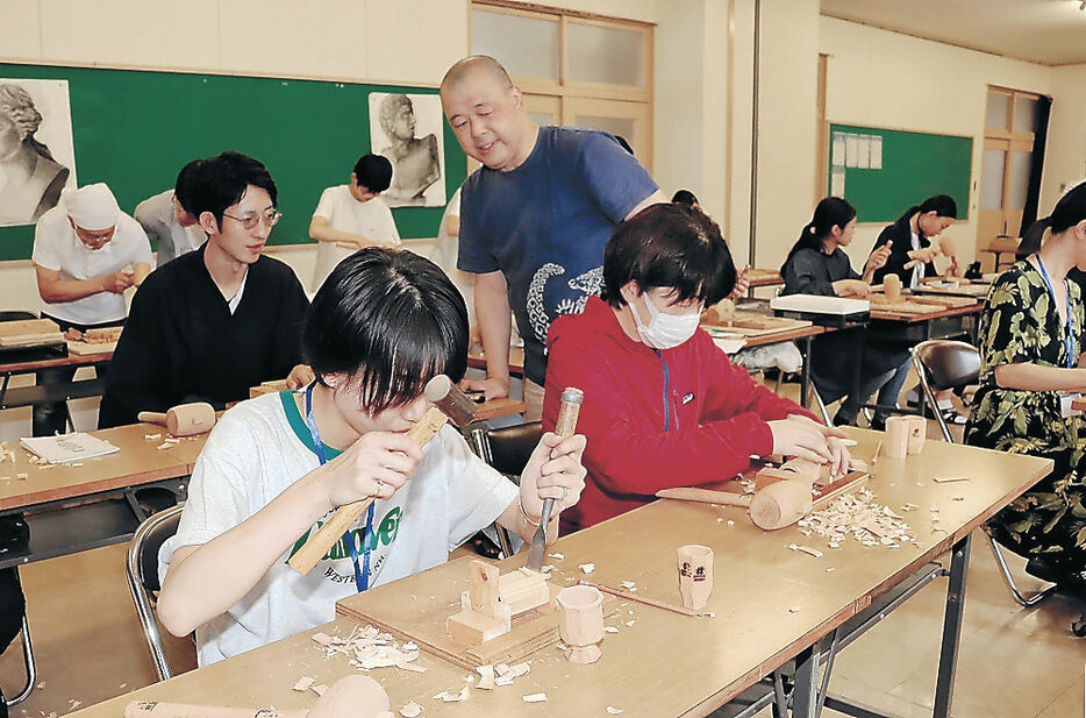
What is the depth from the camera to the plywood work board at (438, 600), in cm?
133.6
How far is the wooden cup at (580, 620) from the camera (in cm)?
124.3
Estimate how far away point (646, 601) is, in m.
1.402
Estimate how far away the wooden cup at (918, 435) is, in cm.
221.5
